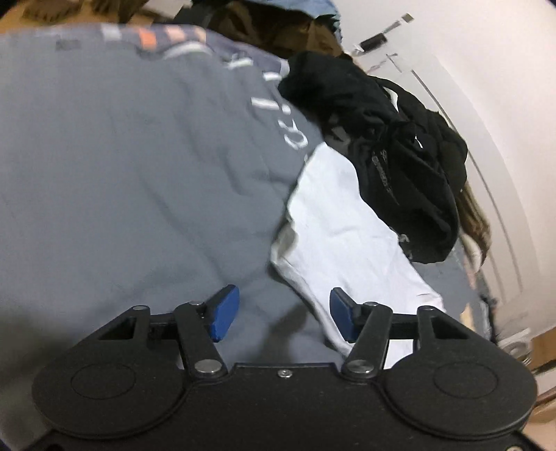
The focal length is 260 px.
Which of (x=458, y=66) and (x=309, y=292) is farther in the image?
(x=458, y=66)

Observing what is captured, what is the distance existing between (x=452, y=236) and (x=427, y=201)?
0.06 m

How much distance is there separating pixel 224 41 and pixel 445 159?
114.5cm

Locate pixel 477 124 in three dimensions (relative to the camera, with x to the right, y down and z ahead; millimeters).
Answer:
(1179, -632, 1161)

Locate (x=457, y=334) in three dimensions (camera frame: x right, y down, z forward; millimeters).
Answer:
(60, 37, 69)

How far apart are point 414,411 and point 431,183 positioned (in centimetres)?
33.8

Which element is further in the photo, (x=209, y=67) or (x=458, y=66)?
(x=458, y=66)

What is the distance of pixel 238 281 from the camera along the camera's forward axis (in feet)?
0.51

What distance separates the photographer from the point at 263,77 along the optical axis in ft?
1.04

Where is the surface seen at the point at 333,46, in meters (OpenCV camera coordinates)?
(0.170, -0.637, 0.735)

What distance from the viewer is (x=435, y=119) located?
1.14 metres

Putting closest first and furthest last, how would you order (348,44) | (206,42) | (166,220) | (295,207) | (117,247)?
(117,247) < (166,220) < (295,207) < (206,42) < (348,44)

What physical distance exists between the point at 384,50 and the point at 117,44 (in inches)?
68.42

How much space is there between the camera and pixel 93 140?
11.9 centimetres

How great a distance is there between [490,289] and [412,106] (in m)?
1.39

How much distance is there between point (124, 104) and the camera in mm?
144

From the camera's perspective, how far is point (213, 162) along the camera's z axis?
0.18 metres

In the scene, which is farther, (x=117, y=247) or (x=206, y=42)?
(x=206, y=42)

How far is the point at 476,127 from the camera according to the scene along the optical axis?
1171 millimetres

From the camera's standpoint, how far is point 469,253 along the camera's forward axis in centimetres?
114.8

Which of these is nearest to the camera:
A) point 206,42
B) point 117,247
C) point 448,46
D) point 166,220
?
point 117,247

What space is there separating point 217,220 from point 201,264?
0.03 meters

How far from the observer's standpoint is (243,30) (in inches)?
21.52
